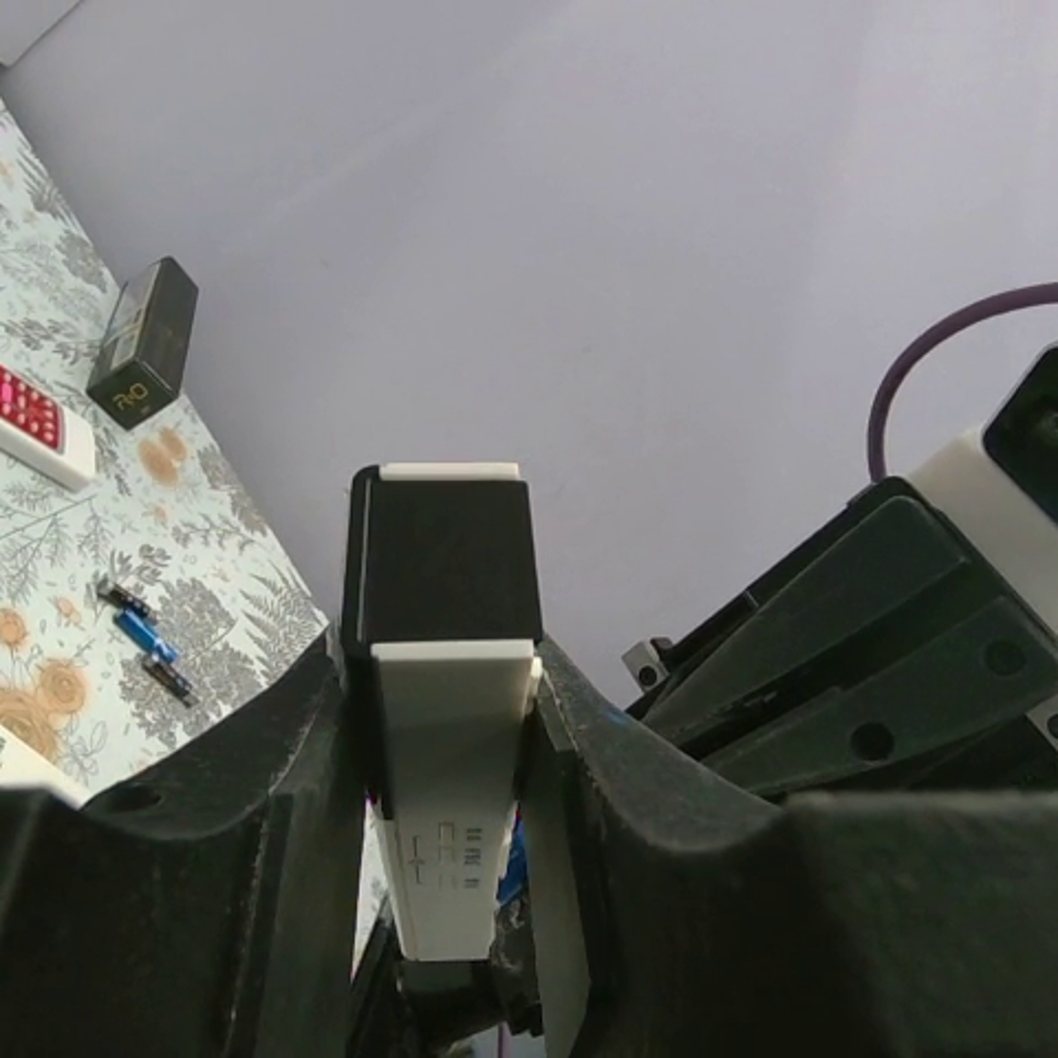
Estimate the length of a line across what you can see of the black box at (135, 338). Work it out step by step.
Physical size ≈ 6.6 cm
Edges: (106, 329), (186, 356)
Size in pixels = √((186 − 106)² + (356 − 329)²) = 84 px
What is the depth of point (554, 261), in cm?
72.4
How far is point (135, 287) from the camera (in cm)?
69.6
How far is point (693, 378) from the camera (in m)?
0.724
